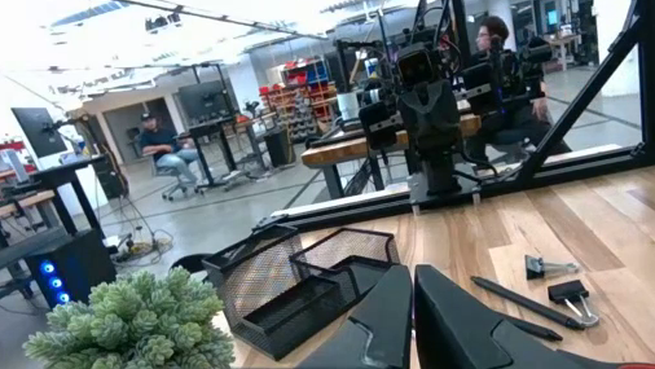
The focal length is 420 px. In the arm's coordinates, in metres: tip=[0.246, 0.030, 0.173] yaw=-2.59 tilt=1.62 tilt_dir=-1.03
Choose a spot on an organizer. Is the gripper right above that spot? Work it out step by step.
Organizer: pixel (303, 282)
Spot straight below the gripper: below the image
Offset right in the image: about -0.150 m
Offset up in the image: about 0.374 m
Image right, in the arm's axes = (cos(yaw), sin(yaw)) = (cos(-2.59), sin(-2.59)) = (-0.852, -0.524)
Image up, in the arm's axes = (-sin(yaw), cos(yaw)) = (0.524, -0.852)
Move = offset right * image right + offset up * image up = -0.150 * (-0.852, -0.524) + 0.374 * (0.524, -0.852) = (0.324, -0.240) m
Target = tip + move = (0.246, 0.030) + (0.324, -0.240) = (0.570, -0.210) m
Length of the move = sqrt(0.324^2 + (-0.240)^2) = 0.403 m
Lined up (within 0.02 m)? 0.403 >= 0.02, so no
